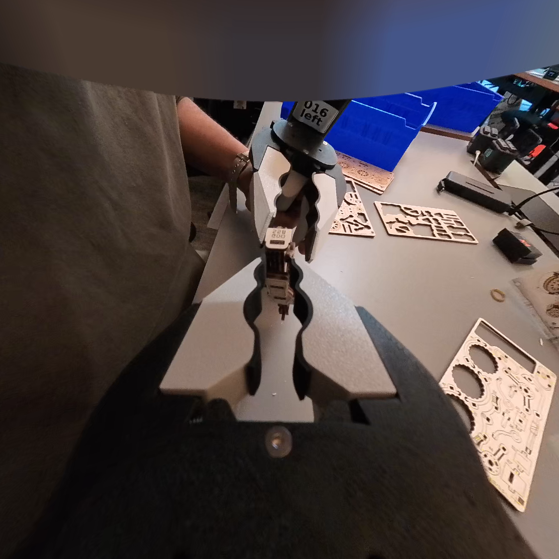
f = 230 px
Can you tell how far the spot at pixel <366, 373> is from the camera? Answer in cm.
6.8 centimeters.
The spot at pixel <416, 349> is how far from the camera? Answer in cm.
About 26.0 centimeters from the camera.
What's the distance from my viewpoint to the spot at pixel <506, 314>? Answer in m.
Estimated at 0.313 meters.
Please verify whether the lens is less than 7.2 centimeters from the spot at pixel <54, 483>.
no
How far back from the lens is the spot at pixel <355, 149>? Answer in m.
It's about 0.514 meters away.
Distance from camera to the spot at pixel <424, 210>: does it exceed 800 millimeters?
no
